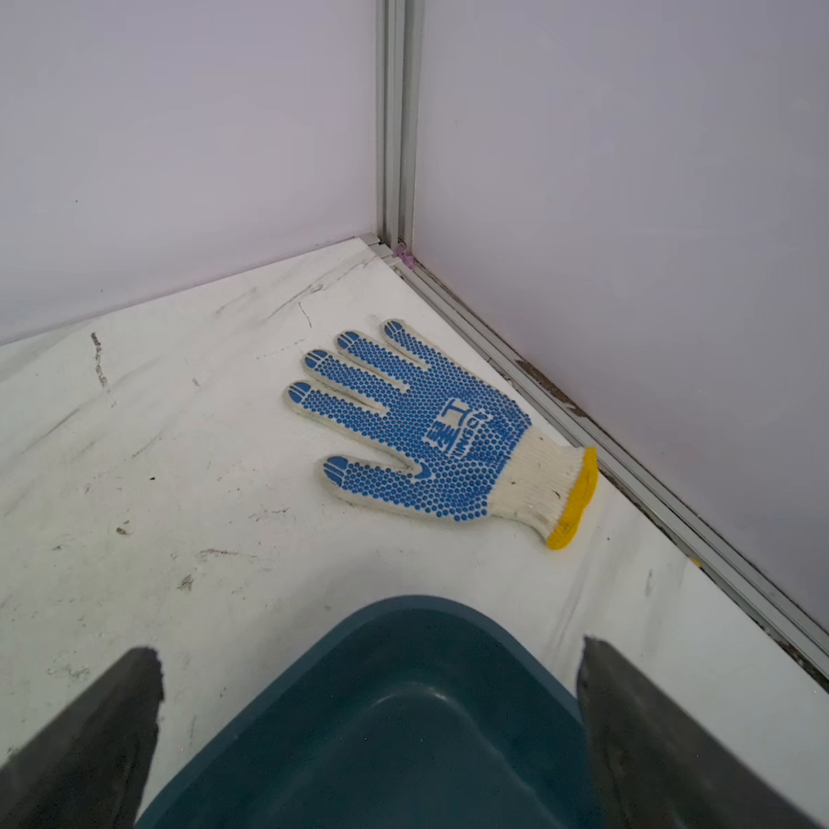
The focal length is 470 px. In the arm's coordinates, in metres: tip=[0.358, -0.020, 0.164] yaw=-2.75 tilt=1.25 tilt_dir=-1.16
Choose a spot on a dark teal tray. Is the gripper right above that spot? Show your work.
Dark teal tray: pixel (417, 723)
Where the gripper would land: (374, 787)
Error right in the picture ≈ 0.020 m
Error up in the picture ≈ 0.021 m
Picture right, in the arm's axes = (cos(yaw), sin(yaw)) = (cos(-2.75), sin(-2.75)) = (-0.924, -0.382)
Picture up, in the arm's axes = (-sin(yaw), cos(yaw)) = (0.382, -0.924)
Move = error right × picture right + error up × picture up = 0.020 × (-0.924, -0.382) + 0.021 × (0.382, -0.924) = (-0.010, -0.027) m
Goal = tip + move = (0.358, -0.020) + (-0.010, -0.027) = (0.348, -0.047) m
Distance to move = √((-0.010)² + (-0.027)²) = 0.029 m
Lined up (within 0.02 m)? 0.029 ≥ 0.02, so no
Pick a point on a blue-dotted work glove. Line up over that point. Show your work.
Blue-dotted work glove: pixel (398, 395)
Where the gripper would land: (374, 787)
Error right in the picture ≈ 0.025 m
Error up in the picture ≈ 0.215 m
Picture right, in the arm's axes = (cos(yaw), sin(yaw)) = (cos(-2.75), sin(-2.75)) = (-0.924, -0.382)
Picture up, in the arm's axes = (-sin(yaw), cos(yaw)) = (0.382, -0.924)
Move = error right × picture right + error up × picture up = 0.025 × (-0.924, -0.382) + 0.215 × (0.382, -0.924) = (0.059, -0.208) m
Goal = tip + move = (0.358, -0.020) + (0.059, -0.208) = (0.417, -0.228) m
Distance to move = √(0.059² + (-0.208)²) = 0.216 m
Lined up already (within 0.02 m)? 0.216 ≥ 0.02, so no
